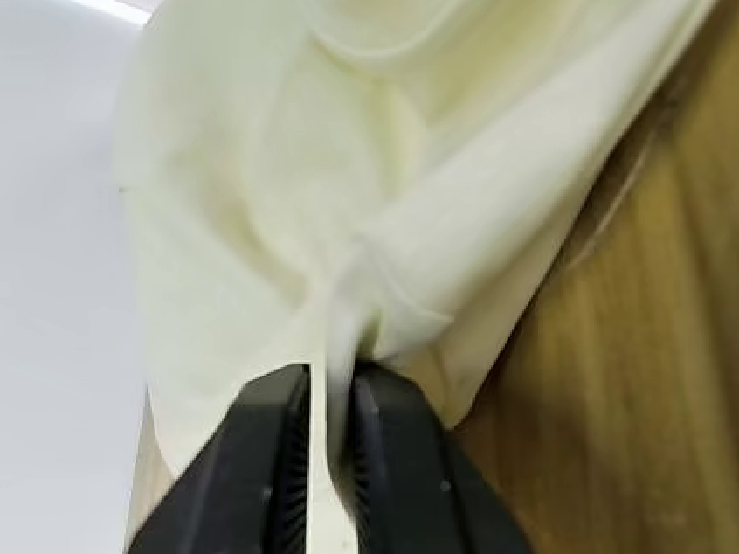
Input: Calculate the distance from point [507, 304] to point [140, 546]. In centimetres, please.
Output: About 7.0 centimetres.
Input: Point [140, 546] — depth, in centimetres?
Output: About 5.7 centimetres.
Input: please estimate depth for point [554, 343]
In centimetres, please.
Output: About 9.9 centimetres.
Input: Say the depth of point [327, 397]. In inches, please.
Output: About 3.3 inches.
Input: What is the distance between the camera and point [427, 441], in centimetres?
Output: About 6.7 centimetres.
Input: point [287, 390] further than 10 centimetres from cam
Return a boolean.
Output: False
